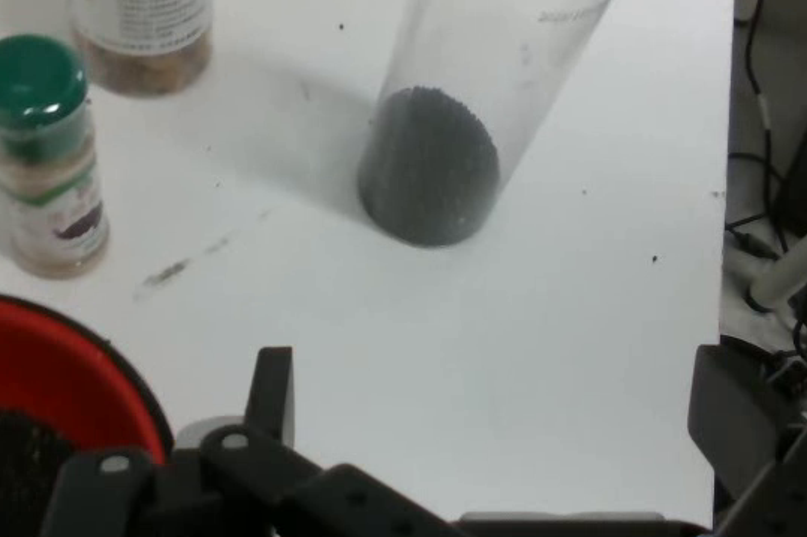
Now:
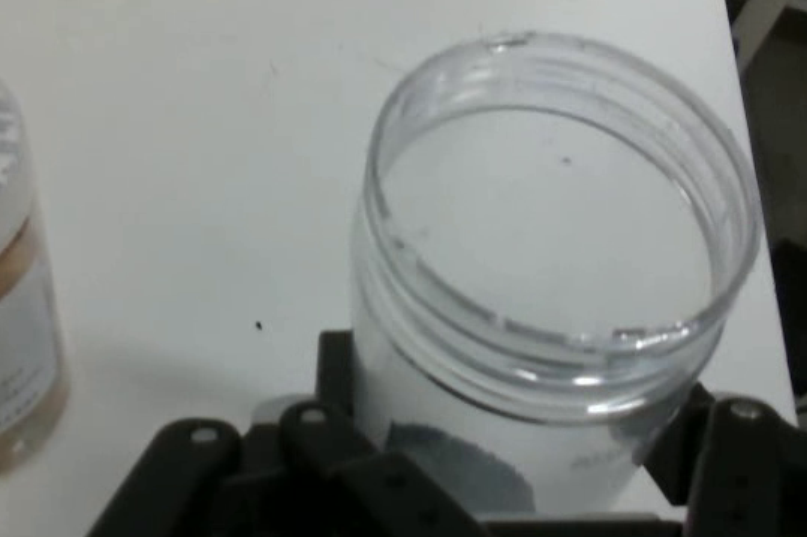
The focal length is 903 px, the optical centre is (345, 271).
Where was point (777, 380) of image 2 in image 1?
[719, 102]
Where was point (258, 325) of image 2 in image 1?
[341, 26]
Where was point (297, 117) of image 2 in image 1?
out of view
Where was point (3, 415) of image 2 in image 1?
[180, 34]
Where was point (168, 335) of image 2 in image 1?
[279, 26]
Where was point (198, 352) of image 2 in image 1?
[299, 38]
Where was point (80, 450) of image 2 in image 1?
[219, 87]
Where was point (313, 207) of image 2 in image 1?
out of view
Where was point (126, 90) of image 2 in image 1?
out of view
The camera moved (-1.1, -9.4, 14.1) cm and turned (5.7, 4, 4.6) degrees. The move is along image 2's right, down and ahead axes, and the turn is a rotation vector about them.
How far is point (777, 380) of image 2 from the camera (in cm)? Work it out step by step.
In image 1: (719, 102)
Lens distortion: small
Without the rotation = (719, 102) rotated by (-5.7, -4, -4.6) degrees = (632, 171)
Shift in y = 171 - 380 = -209 px
Pixels from centre = 171 - 271 = -100 px
Depth = (focal length · move down - pixels from centre · move ahead) / shift = (903 · (-9.4) - (-100) · 14.1) / (-209) = (-8488.2 - (-1410)) / (-209) = -7078.2 / (-209) = 33.9 cm
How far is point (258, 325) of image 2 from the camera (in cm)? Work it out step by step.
In image 1: (341, 26)
Lens distortion: small
Without the rotation = (341, 26) rotated by (-5.7, -4, -4.6) degrees = (263, 123)
Shift in y = 123 - 325 = -202 px
Pixels from centre = 123 - 271 = -148 px
Depth = (focal length · move down - pixels from centre · move ahead) / shift = (903 · (-9.4) - (-148) · 14.1) / (-202) = (-8488.2 - (-2086.8)) / (-202) = -6401.4 / (-202) = 31.7 cm
